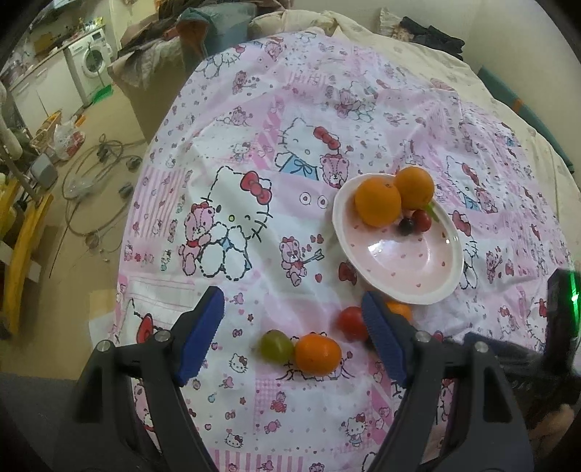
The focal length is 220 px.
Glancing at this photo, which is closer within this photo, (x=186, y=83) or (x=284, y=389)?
(x=284, y=389)

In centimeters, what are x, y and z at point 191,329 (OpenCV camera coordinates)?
(-3.9, 3.8, 7.6)

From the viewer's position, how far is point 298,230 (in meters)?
0.249

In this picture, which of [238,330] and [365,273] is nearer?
[238,330]

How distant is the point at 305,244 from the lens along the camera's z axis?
24.6 centimetres

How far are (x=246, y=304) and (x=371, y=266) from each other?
144 mm

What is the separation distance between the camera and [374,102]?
40.0 centimetres

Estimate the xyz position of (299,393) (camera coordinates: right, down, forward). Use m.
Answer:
(0.007, 0.149, 0.170)

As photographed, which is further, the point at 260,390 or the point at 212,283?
the point at 212,283

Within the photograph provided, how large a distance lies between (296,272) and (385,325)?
147 mm

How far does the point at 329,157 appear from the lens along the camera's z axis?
1.028 feet

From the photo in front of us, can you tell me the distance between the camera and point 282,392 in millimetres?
167

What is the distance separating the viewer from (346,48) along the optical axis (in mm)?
502

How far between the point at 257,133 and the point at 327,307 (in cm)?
25.1

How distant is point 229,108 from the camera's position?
1.031 feet

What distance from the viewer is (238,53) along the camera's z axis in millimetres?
315

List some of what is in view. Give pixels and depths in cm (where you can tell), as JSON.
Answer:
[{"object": "green grape", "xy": [275, 345], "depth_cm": 17.6}, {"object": "cherry tomato", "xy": [422, 219], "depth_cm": 27.4}, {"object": "cloth", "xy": [254, 153], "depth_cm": 28.2}, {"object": "washing machine", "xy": [90, 60]}, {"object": "pink plate", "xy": [410, 261], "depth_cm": 25.9}]

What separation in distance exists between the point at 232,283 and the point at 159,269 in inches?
3.58
